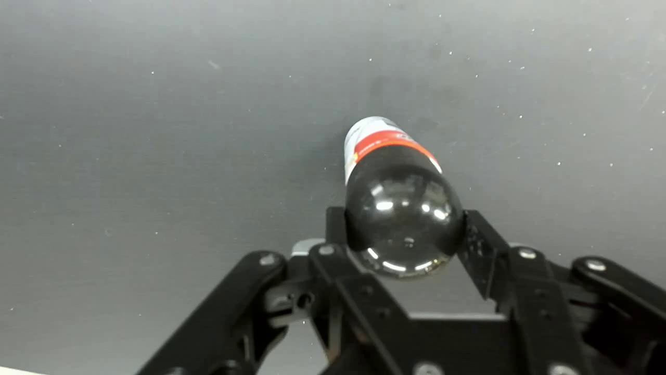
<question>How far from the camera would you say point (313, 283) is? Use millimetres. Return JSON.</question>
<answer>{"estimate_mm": 116}</answer>
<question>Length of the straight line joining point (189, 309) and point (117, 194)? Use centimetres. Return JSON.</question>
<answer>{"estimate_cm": 13.3}</answer>
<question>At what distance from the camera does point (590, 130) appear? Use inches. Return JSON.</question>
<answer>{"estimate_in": 12.9}</answer>
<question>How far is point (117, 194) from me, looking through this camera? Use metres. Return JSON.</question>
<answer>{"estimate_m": 0.353}</answer>
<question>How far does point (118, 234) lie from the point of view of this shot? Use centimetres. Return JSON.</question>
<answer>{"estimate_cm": 36.5}</answer>
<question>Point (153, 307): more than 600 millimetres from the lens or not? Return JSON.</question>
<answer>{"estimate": false}</answer>
